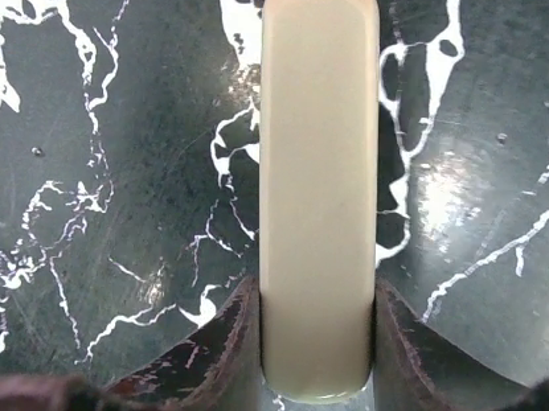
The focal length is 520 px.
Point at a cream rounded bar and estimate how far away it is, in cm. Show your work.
Pixel: (320, 12)
Opposite edges: (261, 186), (376, 186)
Span in the image = 376 - 261 = 115 px
True span: about 2.8 cm
Distance from the camera = focal length * true span / span in the image = 520 * 2.8 / 115 = 12.7 cm
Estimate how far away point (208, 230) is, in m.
0.184
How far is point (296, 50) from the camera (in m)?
0.122
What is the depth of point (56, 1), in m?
0.170
